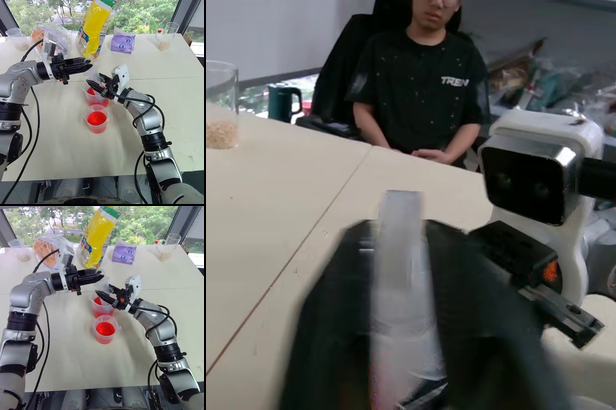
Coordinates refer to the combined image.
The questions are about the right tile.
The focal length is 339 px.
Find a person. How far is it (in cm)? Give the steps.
Position in the image: (422, 81)
Edge pixels: (360, 56), (487, 92)
Apparent span = √((487 − 360)² + (92 − 56)²) = 132 px
True span ≈ 41.8 cm
Depth = focal length × true span ÷ apparent span = 339 × 41.8 ÷ 132 = 107.3 cm
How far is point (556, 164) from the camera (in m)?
0.135
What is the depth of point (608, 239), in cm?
20.8
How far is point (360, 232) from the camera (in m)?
0.093
